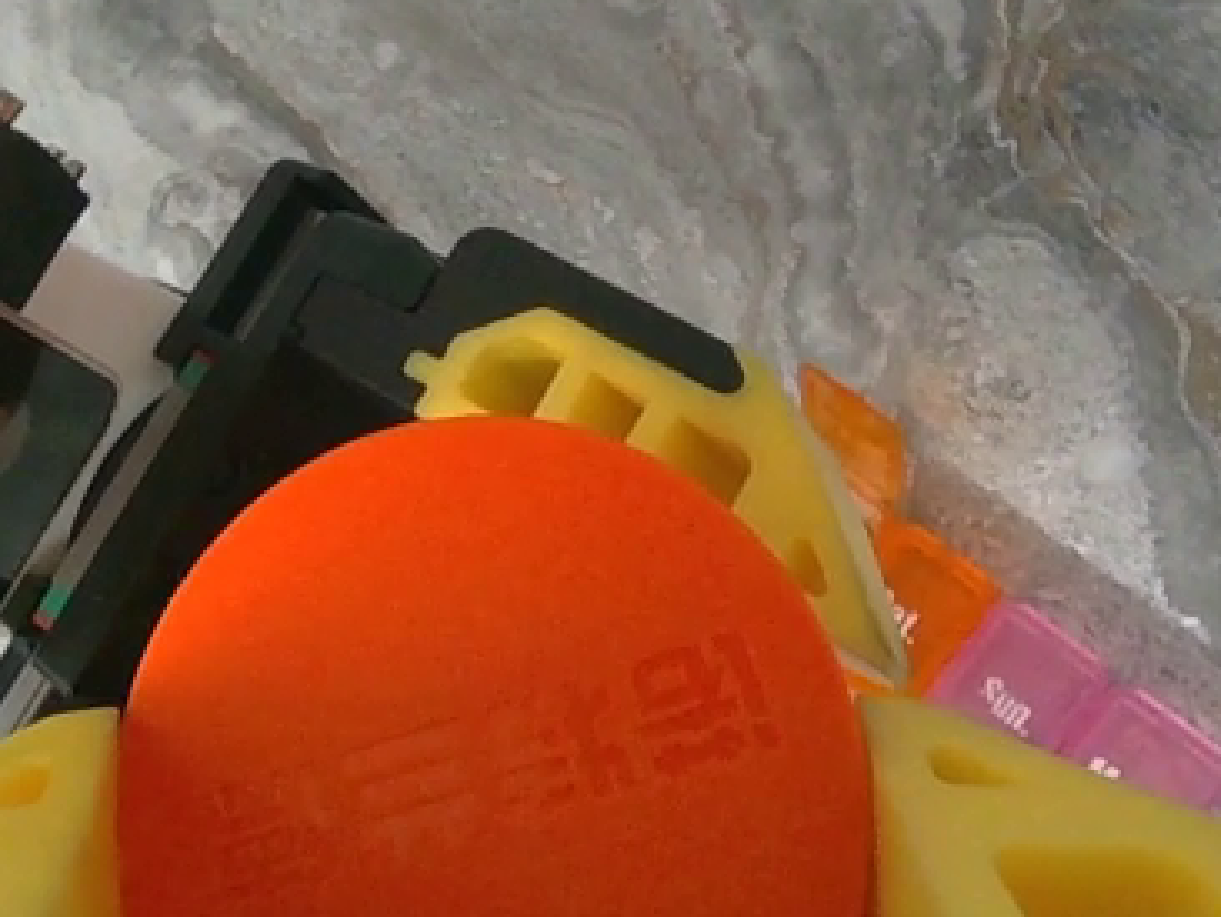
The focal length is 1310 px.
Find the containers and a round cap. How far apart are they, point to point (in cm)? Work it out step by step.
Containers: pixel (1035, 658), depth ≈ 28.8 cm
Round cap: pixel (495, 775), depth ≈ 8.0 cm
Gap in the image plane ≈ 13.4 cm
Depth gap = 28.8 − 8.0 = 20.8 cm
Straight-line distance = √(gap in the image plane² + depth gap²) = √(13.4² + 20.8²) = 24.7 cm
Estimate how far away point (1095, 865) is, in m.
0.07
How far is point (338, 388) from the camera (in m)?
0.17
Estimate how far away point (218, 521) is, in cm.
16.9
